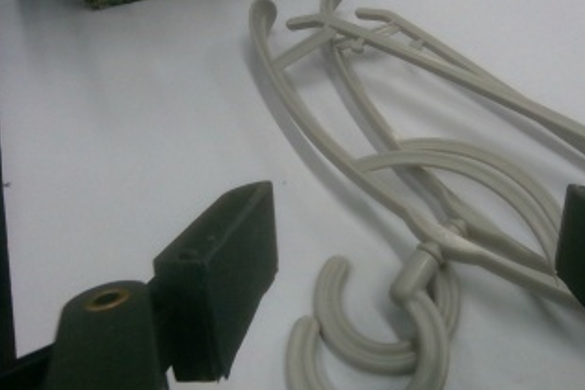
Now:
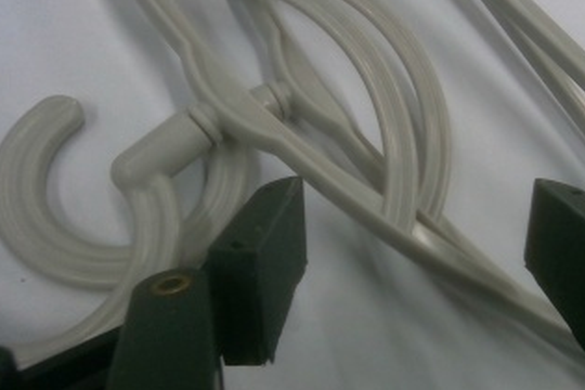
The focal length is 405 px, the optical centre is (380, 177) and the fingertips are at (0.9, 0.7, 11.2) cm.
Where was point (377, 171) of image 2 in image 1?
[540, 263]
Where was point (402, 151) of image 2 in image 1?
[555, 245]
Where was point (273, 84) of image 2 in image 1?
[453, 221]
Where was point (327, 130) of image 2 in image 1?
[494, 243]
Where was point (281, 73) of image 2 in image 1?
[455, 213]
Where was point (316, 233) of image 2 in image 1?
[509, 313]
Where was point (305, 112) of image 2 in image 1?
[477, 234]
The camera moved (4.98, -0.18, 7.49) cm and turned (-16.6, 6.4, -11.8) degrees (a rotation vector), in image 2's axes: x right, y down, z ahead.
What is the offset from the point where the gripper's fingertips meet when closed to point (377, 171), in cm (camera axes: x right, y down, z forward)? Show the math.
In image 1: (540, 263)
Lens distortion: small
Without the rotation = (540, 263) rotated by (16.6, -6.4, 11.8) degrees = (478, 169)
Disparity in x = 478 - 377 = 101 px
Pixels from centre = 478 - 380 = 98 px
Depth = (focal length · move right - pixels from centre · move ahead) / disparity = (405 · 4.98 - 98 · 7.49) / 101 = (2016.9 - 734.02) / 101 = 1282.88 / 101 = 12.7 cm
Right of the camera = (x - centre x) · depth / focal length = (377 - 380) · 12.7 / 405 = -0.1 cm
Down from the camera = (y - centre y) · depth / focal length = (171 - 177) · 12.7 / 405 = -0.2 cm
Offset = (right, down, depth) - fingertips = (-0.1, -0.2, 12.7) - (0.9, 0.7, 11.2) = (-1.0, -0.9, 1.5) cm
Between the fingers? no
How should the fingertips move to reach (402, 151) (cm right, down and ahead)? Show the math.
In image 1: (555, 245)
Lens distortion: small
Without the rotation = (555, 245) rotated by (16.6, -6.4, 11.8) degrees = (496, 155)
Disparity in x = 496 - 402 = 94 px
Pixels from centre = 496 - 380 = 116 px
Depth = (focal length · move right - pixels from centre · move ahead) / disparity = (405 · 4.98 - 116 · 7.49) / 94 = (2016.9 - 868.84) / 94 = 1148.06 / 94 = 12.2 cm
Right of the camera = (x - centre x) · depth / focal length = (402 - 380) · 12.2 / 405 = 0.7 cm
Down from the camera = (y - centre y) · depth / focal length = (151 - 177) · 12.2 / 405 = -0.8 cm
Offset = (right, down, depth) - fingertips = (0.7, -0.8, 12.2) - (0.9, 0.7, 11.2) = (-0.2, -1.5, 1.0) cm
Between the fingers? maybe
